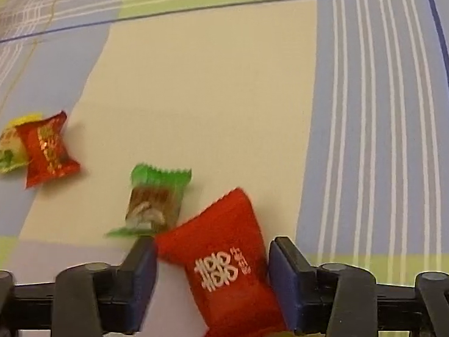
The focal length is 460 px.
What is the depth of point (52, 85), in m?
0.31
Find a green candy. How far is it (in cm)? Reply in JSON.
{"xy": [156, 200], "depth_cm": 20.5}
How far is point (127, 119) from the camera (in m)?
0.26
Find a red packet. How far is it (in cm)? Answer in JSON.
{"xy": [225, 264], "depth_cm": 14.8}
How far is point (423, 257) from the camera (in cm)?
16.6
